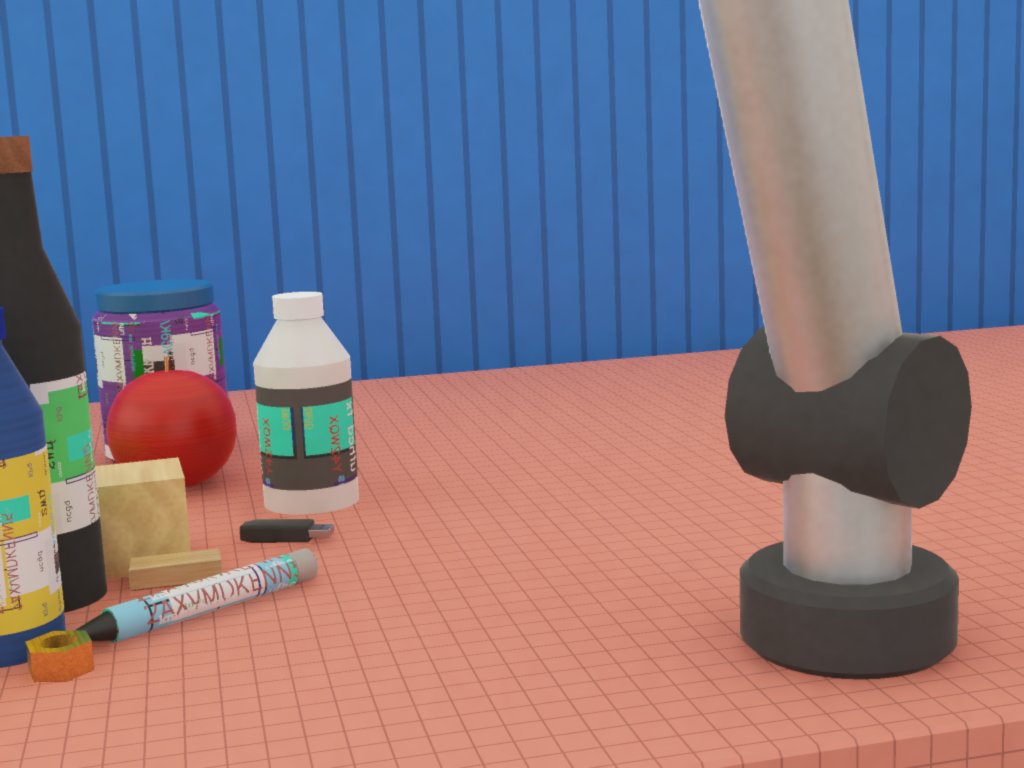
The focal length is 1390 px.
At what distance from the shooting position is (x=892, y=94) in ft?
4.730

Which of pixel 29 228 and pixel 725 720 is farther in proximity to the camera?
pixel 29 228

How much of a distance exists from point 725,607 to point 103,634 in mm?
287

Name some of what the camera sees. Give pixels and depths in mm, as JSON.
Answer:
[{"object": "block", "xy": [173, 569], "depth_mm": 716}, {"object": "USB stick", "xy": [283, 530], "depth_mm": 783}]

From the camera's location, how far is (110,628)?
0.635m

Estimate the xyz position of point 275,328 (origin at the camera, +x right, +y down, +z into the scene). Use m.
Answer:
(-0.143, -0.034, 0.843)

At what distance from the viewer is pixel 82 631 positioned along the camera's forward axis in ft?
2.031

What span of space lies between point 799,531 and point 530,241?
82.6cm

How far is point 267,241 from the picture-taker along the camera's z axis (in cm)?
131.8

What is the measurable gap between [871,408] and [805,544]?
72 millimetres

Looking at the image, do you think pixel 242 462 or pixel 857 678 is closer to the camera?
pixel 857 678

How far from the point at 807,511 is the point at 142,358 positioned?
0.538 m

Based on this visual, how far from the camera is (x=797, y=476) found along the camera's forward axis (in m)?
0.580

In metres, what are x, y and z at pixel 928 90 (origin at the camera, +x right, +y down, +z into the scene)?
(0.433, -0.305, 1.451)

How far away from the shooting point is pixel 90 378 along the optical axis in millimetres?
1301

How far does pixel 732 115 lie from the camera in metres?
0.526

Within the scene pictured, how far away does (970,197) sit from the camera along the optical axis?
148.3 cm

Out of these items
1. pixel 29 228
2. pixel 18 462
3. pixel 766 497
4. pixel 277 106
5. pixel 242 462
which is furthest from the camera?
pixel 277 106
